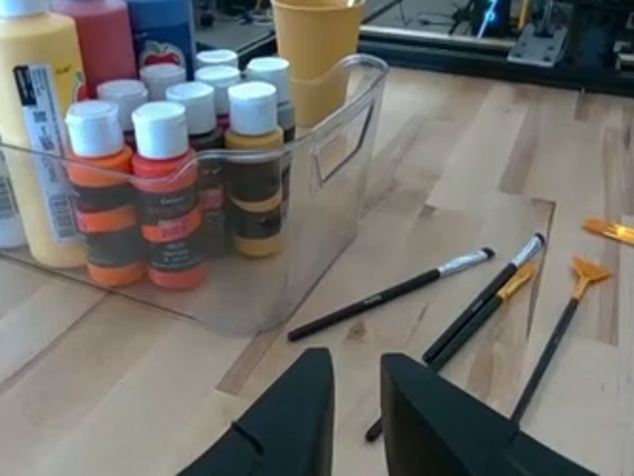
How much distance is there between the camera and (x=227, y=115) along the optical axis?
36.1 centimetres

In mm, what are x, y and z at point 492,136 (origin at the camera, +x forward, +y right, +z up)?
(568, 159, 92)

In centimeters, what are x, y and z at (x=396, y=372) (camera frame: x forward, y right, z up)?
(9.6, 1.3, -2.1)

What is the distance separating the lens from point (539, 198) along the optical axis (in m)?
0.464

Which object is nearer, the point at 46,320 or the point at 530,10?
the point at 46,320

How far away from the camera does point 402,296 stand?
36.0 cm

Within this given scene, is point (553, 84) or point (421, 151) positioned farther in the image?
point (553, 84)

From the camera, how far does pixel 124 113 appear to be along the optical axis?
0.335 metres

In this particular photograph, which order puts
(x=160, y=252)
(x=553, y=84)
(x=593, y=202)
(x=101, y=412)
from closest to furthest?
(x=101, y=412)
(x=160, y=252)
(x=593, y=202)
(x=553, y=84)

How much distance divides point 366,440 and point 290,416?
0.628 feet

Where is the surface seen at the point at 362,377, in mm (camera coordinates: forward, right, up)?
(297, 22, -68)

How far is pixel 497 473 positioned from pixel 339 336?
0.266 meters

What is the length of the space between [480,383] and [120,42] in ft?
0.899

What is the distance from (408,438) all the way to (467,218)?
36.8cm

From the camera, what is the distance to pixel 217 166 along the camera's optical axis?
1.042 feet

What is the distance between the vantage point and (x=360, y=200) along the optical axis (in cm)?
41.3

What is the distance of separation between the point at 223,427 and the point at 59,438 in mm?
71

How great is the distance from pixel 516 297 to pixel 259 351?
0.521 ft

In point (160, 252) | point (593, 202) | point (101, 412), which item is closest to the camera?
point (101, 412)

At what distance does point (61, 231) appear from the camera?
357mm

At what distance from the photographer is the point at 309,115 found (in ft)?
1.787

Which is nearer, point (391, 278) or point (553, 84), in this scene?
point (391, 278)

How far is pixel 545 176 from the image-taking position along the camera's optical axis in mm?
498
